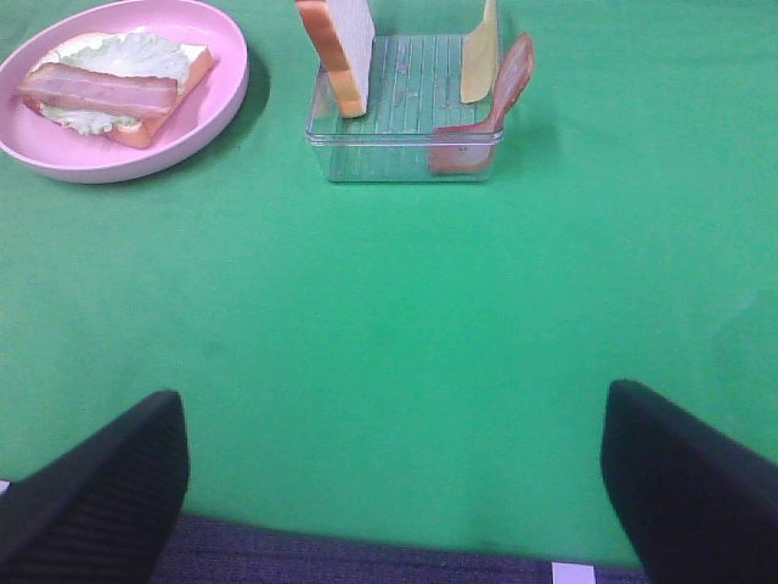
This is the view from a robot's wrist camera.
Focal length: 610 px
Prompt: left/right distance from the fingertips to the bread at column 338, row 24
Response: Left by 2.7 centimeters

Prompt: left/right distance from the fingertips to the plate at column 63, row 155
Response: Left by 23.9 centimeters

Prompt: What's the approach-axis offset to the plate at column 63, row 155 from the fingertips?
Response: 37.0 centimeters

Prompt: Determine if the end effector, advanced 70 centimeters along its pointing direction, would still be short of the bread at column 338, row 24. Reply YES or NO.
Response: NO

